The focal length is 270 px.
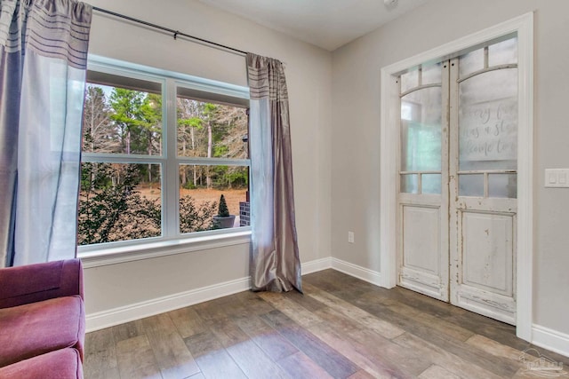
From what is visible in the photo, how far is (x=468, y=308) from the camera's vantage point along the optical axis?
227 cm

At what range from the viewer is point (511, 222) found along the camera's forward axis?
80.9 inches

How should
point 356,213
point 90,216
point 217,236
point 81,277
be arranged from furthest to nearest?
1. point 356,213
2. point 217,236
3. point 90,216
4. point 81,277

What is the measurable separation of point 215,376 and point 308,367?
1.76 ft

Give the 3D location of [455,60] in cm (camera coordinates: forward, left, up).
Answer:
(235, -147, 111)

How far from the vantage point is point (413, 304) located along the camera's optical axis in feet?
7.82

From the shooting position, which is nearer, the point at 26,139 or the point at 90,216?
the point at 26,139

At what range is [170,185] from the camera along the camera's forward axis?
2393 mm

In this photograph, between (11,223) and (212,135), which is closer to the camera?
(11,223)

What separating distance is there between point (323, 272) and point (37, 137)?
9.21 feet

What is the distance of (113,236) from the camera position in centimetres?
220

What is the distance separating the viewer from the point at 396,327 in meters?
2.00

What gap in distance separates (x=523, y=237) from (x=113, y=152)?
3.06m

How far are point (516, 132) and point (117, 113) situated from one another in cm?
308

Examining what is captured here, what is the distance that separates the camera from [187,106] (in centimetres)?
252

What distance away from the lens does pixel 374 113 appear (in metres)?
2.83

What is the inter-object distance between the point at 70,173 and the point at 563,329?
3.33 metres

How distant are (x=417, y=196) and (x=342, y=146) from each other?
3.28 feet

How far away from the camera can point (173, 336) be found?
1.91 metres

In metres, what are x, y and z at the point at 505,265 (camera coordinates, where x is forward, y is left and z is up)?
(2.08, -1.68, -0.58)

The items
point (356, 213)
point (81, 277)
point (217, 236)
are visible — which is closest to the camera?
point (81, 277)

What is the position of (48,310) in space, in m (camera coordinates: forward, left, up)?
(1.33, 1.15, -0.59)

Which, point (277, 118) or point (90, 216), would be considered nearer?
point (90, 216)
